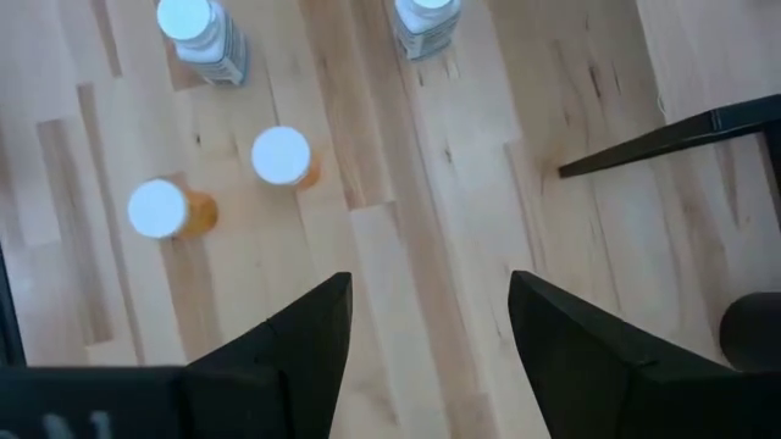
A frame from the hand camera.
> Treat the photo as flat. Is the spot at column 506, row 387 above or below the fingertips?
below
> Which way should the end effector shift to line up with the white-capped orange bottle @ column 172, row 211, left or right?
left
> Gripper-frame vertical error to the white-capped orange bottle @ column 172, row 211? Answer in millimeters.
down 41 mm
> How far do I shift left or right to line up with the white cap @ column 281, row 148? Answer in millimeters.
left 98 mm
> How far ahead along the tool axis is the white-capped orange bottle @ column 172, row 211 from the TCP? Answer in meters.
0.187 m
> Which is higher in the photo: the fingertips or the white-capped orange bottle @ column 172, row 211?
the white-capped orange bottle @ column 172, row 211
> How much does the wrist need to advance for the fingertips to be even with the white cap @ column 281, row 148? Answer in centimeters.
20.7 cm
